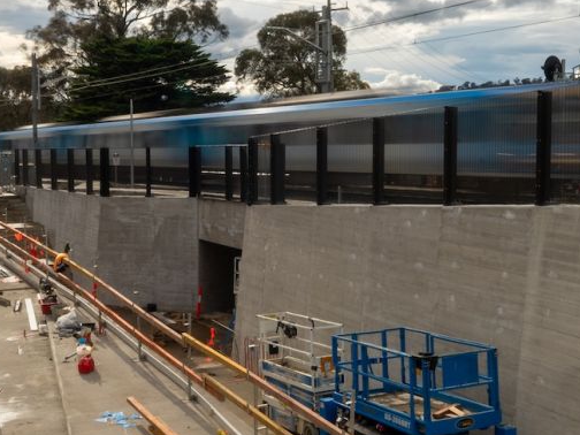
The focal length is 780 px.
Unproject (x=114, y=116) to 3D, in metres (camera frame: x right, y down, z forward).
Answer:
(-10.66, -6.11, 48.06)

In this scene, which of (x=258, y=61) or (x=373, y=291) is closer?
(x=373, y=291)

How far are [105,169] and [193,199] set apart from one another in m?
3.63

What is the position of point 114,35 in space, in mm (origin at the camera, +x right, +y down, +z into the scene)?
(-13215, -13748, 59814)

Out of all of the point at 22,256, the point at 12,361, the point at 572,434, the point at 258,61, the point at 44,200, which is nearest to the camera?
the point at 572,434

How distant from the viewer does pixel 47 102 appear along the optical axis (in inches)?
2867

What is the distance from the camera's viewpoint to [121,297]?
15372 mm

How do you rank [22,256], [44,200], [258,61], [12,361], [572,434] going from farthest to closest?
[258,61] > [44,200] > [22,256] > [12,361] > [572,434]

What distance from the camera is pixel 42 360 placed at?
45.6 feet

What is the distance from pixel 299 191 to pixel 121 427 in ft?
30.9

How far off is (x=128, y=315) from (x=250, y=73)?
3714 centimetres

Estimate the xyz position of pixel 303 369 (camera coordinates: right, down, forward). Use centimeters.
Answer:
(24, 275, 1396)

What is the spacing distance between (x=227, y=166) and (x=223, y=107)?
12.1 metres

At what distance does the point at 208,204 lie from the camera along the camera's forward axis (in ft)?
77.1

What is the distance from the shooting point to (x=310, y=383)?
1324 centimetres

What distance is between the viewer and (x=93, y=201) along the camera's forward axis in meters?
26.2

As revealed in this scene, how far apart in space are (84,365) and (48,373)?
0.81 meters

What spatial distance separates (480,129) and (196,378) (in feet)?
19.9

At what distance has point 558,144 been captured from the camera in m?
11.2

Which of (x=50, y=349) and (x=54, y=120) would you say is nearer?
(x=50, y=349)

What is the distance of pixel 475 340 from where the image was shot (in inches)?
477

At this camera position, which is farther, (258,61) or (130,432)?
(258,61)

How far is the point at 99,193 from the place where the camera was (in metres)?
26.8
